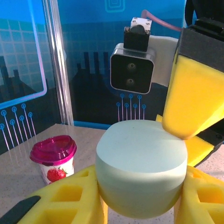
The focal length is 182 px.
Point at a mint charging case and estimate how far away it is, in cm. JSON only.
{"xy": [140, 168], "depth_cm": 6.6}
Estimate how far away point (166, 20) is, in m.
0.609
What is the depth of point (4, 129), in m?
0.580
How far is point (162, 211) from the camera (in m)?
0.073
